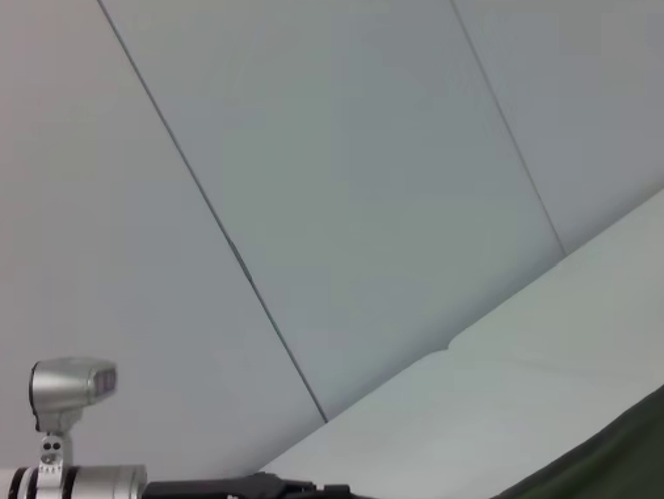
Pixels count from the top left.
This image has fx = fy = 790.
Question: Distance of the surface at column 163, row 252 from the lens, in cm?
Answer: 83.7 centimetres

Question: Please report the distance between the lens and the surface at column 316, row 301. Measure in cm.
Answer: 90.4 centimetres

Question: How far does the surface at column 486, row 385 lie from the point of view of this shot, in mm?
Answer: 771 millimetres

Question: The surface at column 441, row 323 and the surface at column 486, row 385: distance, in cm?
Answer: 19.9 centimetres

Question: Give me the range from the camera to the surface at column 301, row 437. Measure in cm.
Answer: 89.7 centimetres

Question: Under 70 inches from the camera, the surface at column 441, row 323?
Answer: yes

